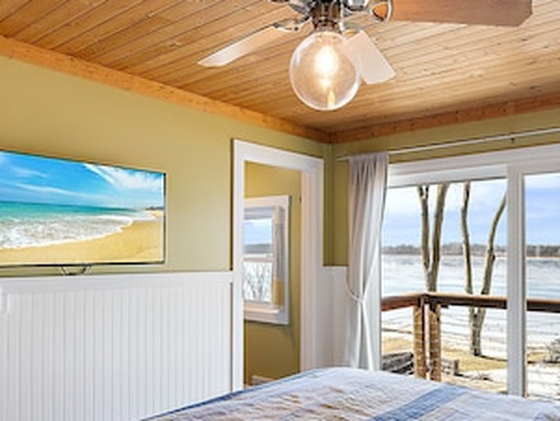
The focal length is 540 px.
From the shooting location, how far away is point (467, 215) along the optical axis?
3.90 meters

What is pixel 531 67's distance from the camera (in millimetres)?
2900

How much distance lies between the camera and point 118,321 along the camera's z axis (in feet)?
10.2

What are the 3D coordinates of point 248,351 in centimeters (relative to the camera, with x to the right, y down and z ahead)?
(-29, 135, 512)

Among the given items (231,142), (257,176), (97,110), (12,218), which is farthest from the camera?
(257,176)

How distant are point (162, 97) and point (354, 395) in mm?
2167

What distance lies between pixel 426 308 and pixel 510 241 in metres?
1.00

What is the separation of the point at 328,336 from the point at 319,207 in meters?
1.08

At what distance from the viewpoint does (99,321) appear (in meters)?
3.02

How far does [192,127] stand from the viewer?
360cm

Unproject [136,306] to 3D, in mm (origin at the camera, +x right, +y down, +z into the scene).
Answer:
(-819, 564, 3190)

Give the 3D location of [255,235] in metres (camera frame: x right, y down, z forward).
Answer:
(-0.22, 0.26, 5.28)

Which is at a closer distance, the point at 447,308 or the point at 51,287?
the point at 51,287

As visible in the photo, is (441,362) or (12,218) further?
(441,362)

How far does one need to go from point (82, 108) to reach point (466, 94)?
7.46 ft

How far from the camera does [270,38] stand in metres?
1.96

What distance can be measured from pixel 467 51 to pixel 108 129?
6.53ft

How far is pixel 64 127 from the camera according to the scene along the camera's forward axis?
299cm

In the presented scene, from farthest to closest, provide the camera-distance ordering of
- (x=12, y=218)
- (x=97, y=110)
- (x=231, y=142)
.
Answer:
(x=231, y=142) > (x=97, y=110) > (x=12, y=218)

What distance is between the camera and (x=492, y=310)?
378cm

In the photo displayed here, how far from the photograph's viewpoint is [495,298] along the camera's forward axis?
12.2ft

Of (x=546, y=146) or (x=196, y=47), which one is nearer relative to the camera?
(x=196, y=47)

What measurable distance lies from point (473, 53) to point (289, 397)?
1900 mm
